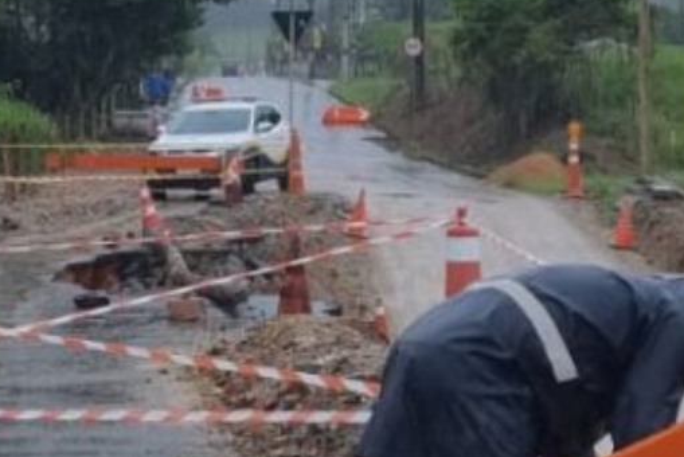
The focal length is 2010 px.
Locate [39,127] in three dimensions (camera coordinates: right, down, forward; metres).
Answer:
(-6.01, -2.01, 39.79)

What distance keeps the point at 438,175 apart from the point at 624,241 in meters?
16.9

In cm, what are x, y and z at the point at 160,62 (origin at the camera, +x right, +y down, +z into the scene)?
(-640, -585, 7072)

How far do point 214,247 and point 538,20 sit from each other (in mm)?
25004

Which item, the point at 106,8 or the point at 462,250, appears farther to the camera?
the point at 106,8

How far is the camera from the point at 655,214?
2537 cm

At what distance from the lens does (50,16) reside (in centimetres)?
5261

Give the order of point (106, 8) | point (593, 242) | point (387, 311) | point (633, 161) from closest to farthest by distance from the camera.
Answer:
point (387, 311) < point (593, 242) < point (633, 161) < point (106, 8)

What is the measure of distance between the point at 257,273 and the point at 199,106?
1752 cm

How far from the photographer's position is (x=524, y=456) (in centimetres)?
521

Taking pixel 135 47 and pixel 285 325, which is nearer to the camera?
pixel 285 325

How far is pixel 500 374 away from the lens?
5206 millimetres

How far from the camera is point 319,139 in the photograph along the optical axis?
54.8 meters

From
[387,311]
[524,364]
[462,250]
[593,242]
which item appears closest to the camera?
[524,364]

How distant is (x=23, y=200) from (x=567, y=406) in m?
23.2

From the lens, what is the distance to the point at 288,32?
1248 inches

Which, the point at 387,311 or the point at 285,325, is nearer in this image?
the point at 285,325

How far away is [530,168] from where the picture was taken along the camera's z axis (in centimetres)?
3664

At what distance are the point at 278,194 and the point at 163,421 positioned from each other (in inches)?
738

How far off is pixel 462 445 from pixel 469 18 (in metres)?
39.9

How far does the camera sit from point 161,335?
1486 centimetres

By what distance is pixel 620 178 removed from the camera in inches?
1392

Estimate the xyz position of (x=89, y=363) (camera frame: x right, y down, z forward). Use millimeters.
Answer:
(-1673, 894, 13335)
